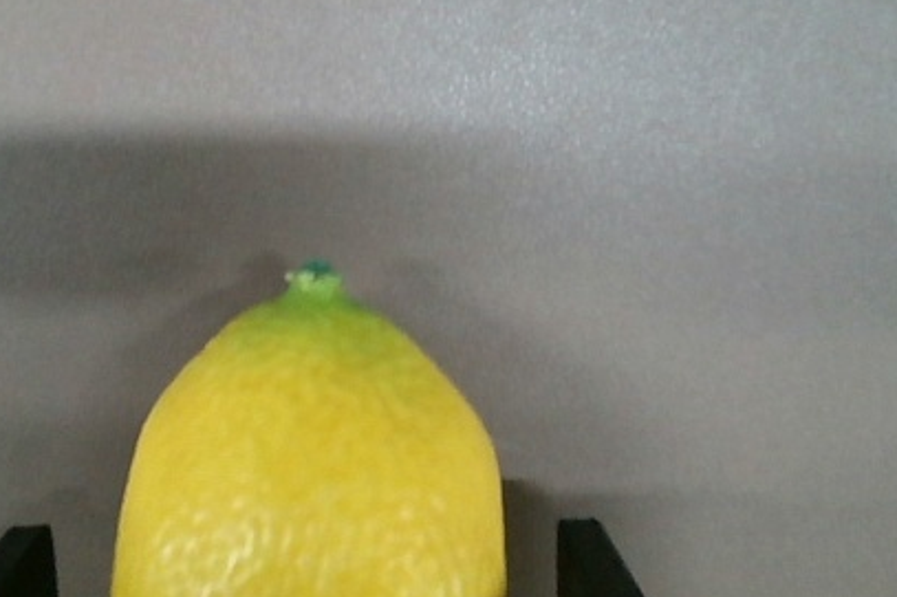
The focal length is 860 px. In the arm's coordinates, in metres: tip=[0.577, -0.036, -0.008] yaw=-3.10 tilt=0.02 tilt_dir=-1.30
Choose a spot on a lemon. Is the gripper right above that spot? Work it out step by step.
Lemon: at (307, 505)
Where the gripper would land: (308, 534)
Offset right in the image ≈ 0.003 m
Offset up in the image ≈ 0.029 m
Image right, in the arm's axes = (cos(yaw), sin(yaw)) = (cos(-3.10), sin(-3.10)) = (-0.999, -0.042)
Image up, in the arm's axes = (-sin(yaw), cos(yaw)) = (0.042, -0.999)
Move = offset right · image right + offset up · image up = 0.003 · (-0.999, -0.042) + 0.029 · (0.042, -0.999) = (-0.002, -0.029) m
Target = tip + move = (0.577, -0.036) + (-0.002, -0.029) = (0.575, -0.065) m
Distance to move = √((-0.002)² + (-0.029)²) = 0.029 m
Lined up (within 0.02 m)? 0.029 ≥ 0.02, so no
